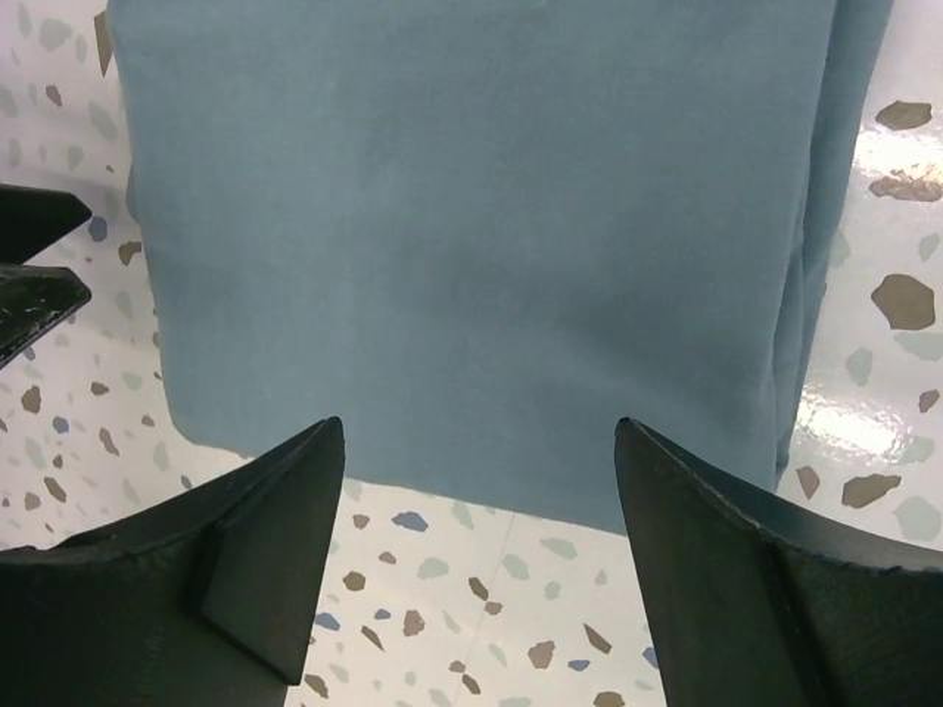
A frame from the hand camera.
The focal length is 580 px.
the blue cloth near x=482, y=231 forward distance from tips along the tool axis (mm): 84
